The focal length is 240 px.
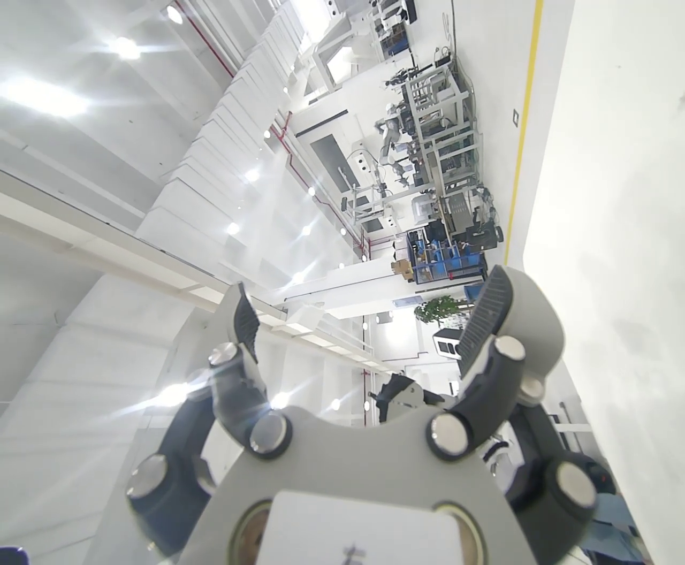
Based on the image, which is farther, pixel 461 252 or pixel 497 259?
pixel 461 252

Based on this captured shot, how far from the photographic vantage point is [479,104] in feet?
10.15

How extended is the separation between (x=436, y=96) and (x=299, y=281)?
16.942ft

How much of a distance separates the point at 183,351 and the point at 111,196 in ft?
8.99

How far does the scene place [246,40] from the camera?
5.23 m

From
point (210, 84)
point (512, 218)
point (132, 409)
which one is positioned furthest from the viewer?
point (210, 84)

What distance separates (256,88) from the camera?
17.191ft

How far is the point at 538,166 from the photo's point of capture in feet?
6.52

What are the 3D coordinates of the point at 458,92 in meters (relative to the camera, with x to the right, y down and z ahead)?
(1.333, -2.392, 3.312)

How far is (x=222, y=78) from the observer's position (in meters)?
4.94

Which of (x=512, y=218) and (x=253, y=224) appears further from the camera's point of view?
(x=253, y=224)

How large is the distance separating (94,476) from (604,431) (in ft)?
17.15

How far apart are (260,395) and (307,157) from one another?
7834 mm

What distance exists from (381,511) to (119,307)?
5078 mm

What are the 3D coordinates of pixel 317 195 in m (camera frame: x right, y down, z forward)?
(-1.402, -2.135, 7.354)

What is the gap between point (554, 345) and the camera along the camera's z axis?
0.253 ft

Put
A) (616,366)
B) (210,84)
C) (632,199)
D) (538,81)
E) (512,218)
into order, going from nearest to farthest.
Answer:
(632,199) < (616,366) < (538,81) < (512,218) < (210,84)

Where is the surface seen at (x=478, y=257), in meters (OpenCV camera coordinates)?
(2.458, -0.140, 5.052)

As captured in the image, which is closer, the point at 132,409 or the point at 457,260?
the point at 132,409

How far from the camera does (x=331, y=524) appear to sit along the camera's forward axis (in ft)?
0.15

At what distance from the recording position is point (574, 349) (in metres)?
0.46

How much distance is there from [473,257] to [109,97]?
6645 mm

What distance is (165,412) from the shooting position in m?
3.87
